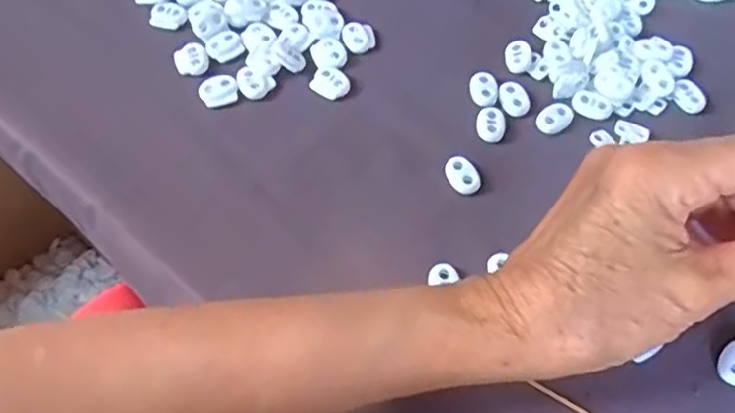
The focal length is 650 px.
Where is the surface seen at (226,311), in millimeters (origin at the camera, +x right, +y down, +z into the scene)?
(-54, 41, 251)

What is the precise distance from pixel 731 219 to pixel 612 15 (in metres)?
0.187

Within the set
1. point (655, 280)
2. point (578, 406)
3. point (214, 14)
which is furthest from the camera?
point (214, 14)

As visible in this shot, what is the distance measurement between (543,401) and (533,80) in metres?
0.184

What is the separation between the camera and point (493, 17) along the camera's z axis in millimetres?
409

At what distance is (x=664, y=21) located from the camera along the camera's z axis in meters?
0.410

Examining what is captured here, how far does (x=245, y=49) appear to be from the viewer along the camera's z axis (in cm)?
39.3

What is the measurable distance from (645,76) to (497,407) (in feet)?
0.694

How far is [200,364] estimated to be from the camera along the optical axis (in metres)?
0.234

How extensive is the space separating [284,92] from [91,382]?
0.659ft

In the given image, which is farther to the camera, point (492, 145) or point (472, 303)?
point (492, 145)

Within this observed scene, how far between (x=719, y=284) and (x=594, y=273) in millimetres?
46

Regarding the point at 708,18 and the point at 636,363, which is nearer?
the point at 636,363

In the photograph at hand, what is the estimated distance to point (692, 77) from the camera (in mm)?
381

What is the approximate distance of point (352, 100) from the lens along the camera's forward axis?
37.7cm

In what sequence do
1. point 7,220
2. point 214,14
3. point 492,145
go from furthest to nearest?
point 7,220
point 214,14
point 492,145

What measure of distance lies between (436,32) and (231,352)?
25.1 cm

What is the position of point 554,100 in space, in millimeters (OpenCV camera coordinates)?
(107, -61, 373)

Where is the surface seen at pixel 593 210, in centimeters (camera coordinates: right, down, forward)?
(7.8, 0.2, 22.6)

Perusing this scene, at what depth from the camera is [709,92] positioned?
0.384 meters

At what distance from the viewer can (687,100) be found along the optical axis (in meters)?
0.374

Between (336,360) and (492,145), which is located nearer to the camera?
(336,360)

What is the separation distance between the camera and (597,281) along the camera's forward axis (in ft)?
0.721
